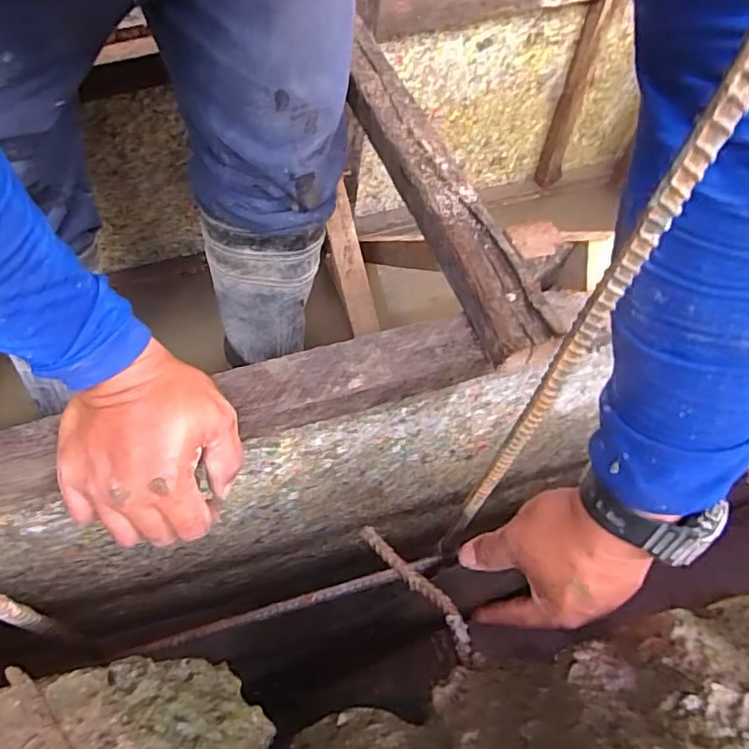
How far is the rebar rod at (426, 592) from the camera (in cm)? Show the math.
Edges: (365, 526), (473, 662)
Physical size ≈ 12.7 cm
Size in pixels = √((473 - 365)² + (662 - 526)²) = 174 px
Focal length ≈ 560 px
Depth = focal length × physical size / size in pixels = 560 × 12.7 / 174 = 40.9 cm
